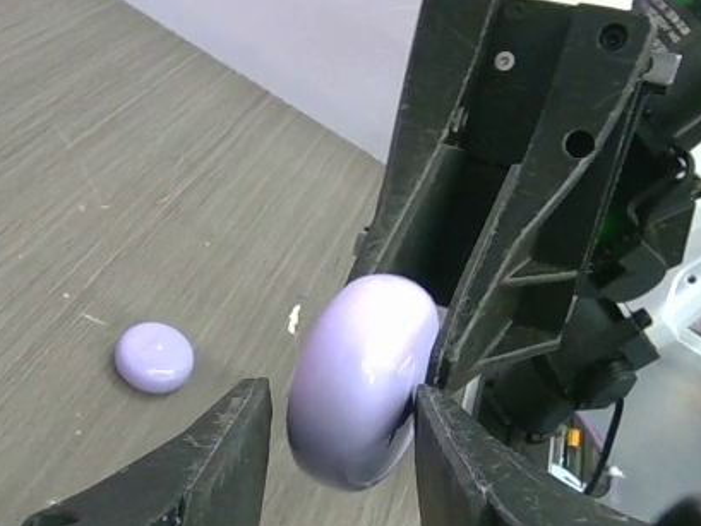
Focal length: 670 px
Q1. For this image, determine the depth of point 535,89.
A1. 208 mm, roughly.

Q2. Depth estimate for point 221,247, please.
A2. Looks like 542 mm.

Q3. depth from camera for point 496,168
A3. It's 215 mm away.

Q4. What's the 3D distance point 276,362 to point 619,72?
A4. Approximately 349 mm.

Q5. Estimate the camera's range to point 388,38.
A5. 710 mm, roughly.

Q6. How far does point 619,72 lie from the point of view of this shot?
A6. About 185 mm from the camera.

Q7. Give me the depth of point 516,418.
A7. I'd say 524 mm.

